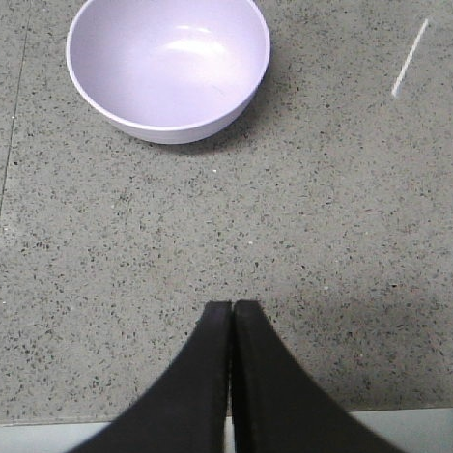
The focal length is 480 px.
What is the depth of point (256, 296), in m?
0.311
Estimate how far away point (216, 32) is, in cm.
35.5
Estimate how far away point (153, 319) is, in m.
0.304
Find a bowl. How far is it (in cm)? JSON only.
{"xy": [171, 70], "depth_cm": 36.3}
